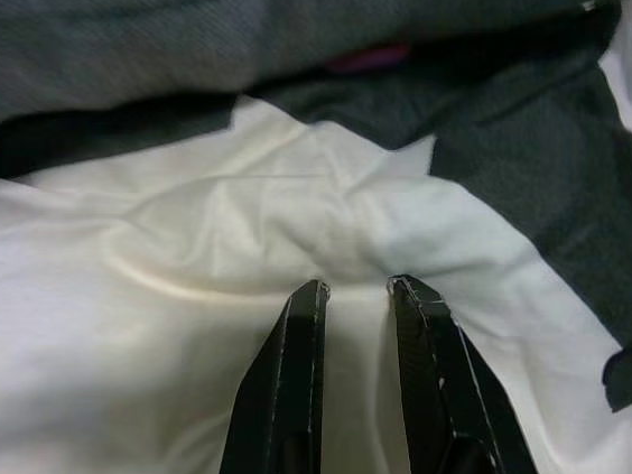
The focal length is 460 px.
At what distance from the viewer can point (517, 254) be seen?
0.350ft

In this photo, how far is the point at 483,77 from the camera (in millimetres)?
129

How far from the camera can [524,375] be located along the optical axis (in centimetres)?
10.8

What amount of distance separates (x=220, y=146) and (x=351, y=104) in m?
0.037

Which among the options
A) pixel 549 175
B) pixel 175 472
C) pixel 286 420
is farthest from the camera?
pixel 549 175

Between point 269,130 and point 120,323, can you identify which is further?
point 269,130

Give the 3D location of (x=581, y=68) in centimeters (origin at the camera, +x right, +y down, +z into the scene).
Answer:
(7.6, -4.8, 13.1)

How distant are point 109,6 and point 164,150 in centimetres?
3.9

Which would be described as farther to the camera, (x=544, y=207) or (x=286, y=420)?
(x=544, y=207)

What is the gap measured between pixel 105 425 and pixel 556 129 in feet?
0.425

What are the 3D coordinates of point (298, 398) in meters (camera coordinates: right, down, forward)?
(-0.003, 0.025, 0.071)

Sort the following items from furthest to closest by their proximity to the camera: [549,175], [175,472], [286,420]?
[549,175]
[175,472]
[286,420]

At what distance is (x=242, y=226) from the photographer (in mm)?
111

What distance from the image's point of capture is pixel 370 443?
0.100m

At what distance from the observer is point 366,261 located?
0.369ft

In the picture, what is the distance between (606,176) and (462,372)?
7.8cm

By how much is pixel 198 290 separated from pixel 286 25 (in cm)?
6.2

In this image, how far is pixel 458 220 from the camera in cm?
10.8

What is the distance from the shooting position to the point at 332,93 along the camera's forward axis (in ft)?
0.413

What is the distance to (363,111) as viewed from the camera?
0.410 ft

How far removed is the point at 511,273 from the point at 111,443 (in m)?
0.095

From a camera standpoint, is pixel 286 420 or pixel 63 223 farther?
pixel 63 223

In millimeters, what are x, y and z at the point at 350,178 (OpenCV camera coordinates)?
(9, -15, 115)
